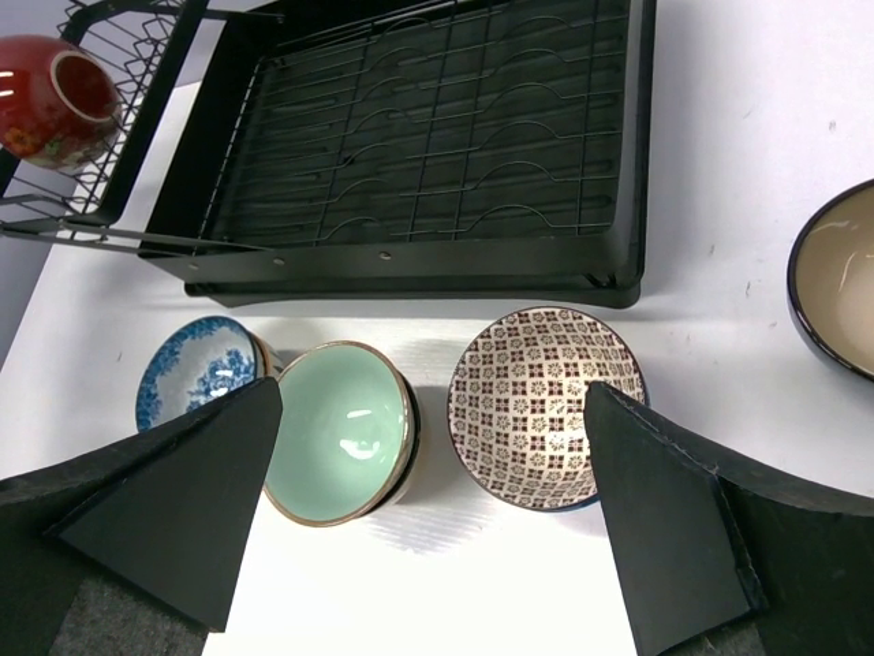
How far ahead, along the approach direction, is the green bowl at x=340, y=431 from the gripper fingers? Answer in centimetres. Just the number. 11
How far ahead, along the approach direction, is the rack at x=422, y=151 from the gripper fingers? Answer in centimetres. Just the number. 35
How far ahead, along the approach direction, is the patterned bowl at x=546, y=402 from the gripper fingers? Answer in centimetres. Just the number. 11
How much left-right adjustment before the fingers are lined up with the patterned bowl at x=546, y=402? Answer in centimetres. right by 7
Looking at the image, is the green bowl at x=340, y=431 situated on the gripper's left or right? left
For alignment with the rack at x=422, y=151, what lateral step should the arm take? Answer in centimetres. left by 2
